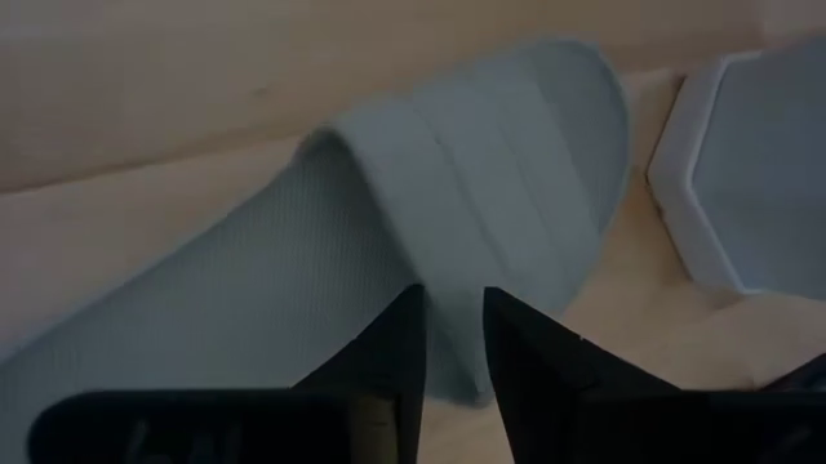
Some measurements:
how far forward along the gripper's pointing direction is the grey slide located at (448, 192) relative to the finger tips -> It's 1.2 in.
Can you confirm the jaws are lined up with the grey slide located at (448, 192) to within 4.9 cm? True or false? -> true
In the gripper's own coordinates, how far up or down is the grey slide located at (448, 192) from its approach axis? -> It's 0.9 in up.
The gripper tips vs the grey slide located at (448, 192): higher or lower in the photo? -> The gripper tips are lower in the photo.
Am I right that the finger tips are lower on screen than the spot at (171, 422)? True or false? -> False.
